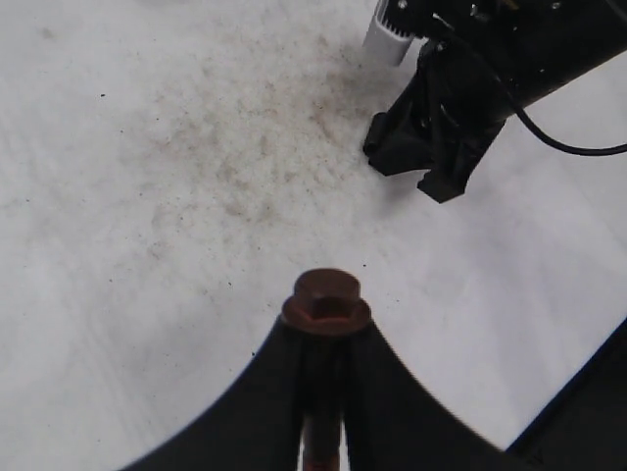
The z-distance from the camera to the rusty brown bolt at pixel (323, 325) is 0.101 m.
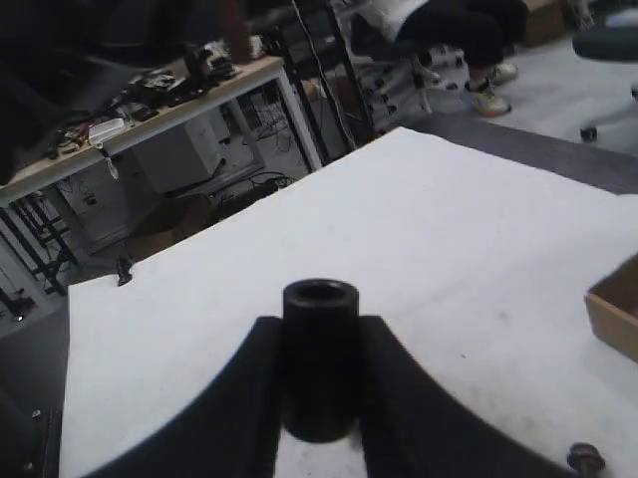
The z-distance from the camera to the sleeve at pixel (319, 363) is 0.105 m.
